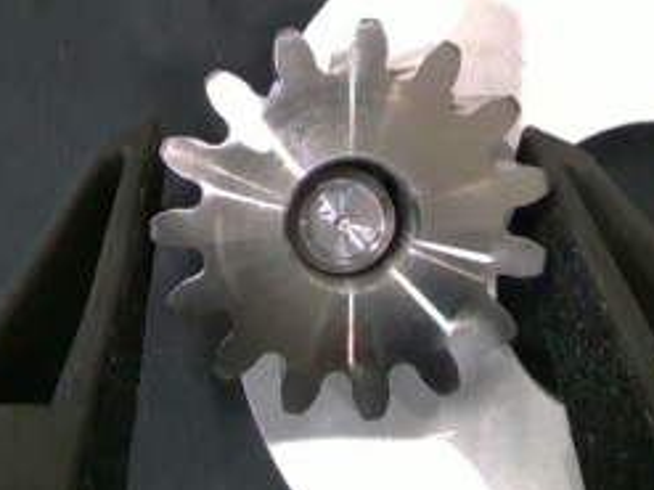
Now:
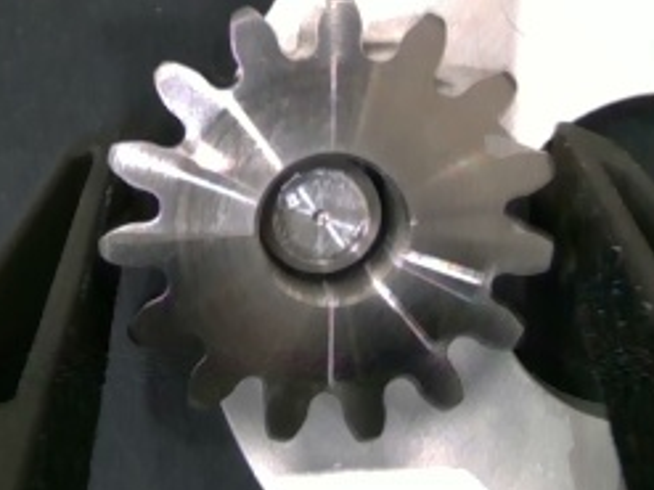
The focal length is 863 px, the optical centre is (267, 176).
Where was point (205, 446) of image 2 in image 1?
[260, 453]
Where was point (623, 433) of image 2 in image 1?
on the gripper
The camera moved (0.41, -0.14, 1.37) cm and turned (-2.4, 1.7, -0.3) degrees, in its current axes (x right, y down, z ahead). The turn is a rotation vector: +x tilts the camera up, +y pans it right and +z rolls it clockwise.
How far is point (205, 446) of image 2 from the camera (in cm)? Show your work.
Same point in image 1: (260, 453)
Lens distortion: small
With the camera's turn undone = (260, 453) rotated by (2.4, -1.7, 0.3) degrees = (233, 414)
Disparity in y = 414 - 446 = -32 px
Pixels from centre = 414 - 176 = 238 px
Depth = (focal length * move down - pixels from centre * move ahead) / disparity = (863 * (-0.14) - 238 * 1.37) / (-32) = (-120.82 - 326.06) / (-32) = -446.88 / (-32) = 14.0 cm
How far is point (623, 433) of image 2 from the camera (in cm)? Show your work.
Same point in image 1: it moves with the camera, so can't triangulate
Estimated depth: about 9.4 cm
